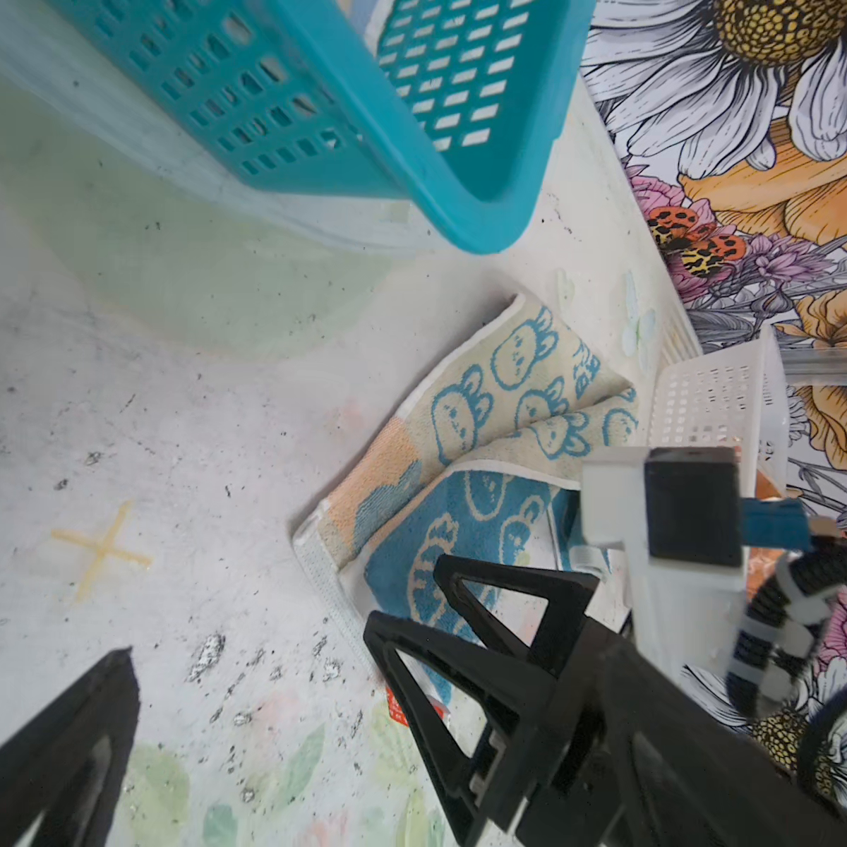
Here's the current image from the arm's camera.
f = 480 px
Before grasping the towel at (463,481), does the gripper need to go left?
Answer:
No.
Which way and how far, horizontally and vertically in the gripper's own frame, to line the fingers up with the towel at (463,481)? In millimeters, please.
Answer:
To line the gripper up with the towel at (463,481) in its own frame, it should move 58 mm to the right and 82 mm down.
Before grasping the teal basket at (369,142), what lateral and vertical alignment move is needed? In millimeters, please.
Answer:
Slide 1 mm to the right and 89 mm up.
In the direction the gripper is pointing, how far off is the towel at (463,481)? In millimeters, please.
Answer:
182 mm.
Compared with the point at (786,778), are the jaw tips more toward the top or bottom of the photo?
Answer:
The jaw tips are nearer the top of the photo than the point at (786,778).
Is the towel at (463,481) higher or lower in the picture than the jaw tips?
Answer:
The towel at (463,481) is higher in the picture.
